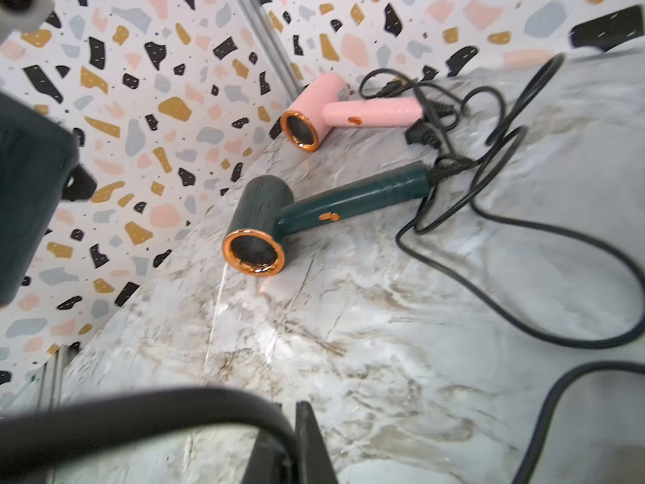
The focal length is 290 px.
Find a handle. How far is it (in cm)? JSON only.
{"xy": [401, 185], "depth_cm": 28.5}
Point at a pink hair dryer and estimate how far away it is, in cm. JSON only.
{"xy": [322, 108], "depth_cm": 46.8}
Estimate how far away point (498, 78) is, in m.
0.360
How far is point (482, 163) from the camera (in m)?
0.277
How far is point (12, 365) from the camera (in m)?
0.560
